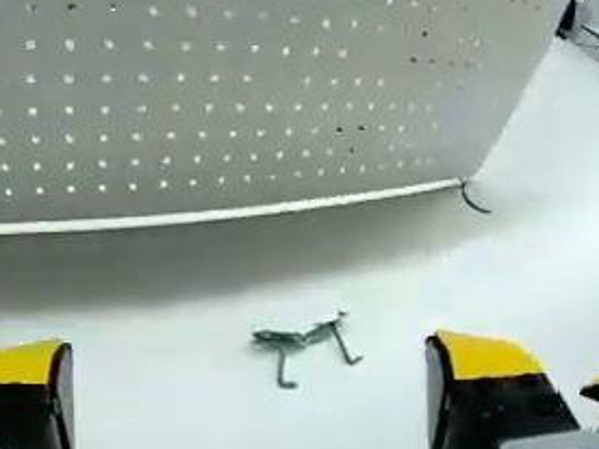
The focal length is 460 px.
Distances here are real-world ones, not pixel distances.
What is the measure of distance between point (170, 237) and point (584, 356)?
1.522 ft

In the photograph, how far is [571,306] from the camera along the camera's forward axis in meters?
0.486

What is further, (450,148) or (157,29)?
(450,148)

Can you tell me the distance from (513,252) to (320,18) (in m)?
0.380

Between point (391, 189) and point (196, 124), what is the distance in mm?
278

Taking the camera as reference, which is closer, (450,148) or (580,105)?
(450,148)

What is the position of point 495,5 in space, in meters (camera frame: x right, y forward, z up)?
(0.193, 0.370, 0.195)

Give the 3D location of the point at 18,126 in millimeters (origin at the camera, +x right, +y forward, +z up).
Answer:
(-194, 269, 60)

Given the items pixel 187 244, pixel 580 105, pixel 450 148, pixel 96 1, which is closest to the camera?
pixel 96 1

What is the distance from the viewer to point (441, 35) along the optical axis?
14.60 inches

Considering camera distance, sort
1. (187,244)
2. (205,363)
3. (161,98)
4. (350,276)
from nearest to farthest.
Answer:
(161,98), (205,363), (187,244), (350,276)

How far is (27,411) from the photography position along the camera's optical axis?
2.93 inches

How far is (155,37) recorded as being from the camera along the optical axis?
0.265 meters

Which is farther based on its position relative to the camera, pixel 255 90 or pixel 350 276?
pixel 350 276

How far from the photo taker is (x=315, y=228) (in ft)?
1.506

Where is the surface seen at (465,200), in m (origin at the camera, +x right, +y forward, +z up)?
(0.216, 0.572, 0.024)

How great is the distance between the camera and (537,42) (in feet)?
1.454

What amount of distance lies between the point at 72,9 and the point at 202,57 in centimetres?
9.6

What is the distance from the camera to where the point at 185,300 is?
359 millimetres

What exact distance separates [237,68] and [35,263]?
8.93 inches

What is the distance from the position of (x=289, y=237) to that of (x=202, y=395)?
0.182m

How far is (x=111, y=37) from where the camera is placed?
251mm

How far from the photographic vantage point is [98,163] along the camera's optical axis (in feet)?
1.065
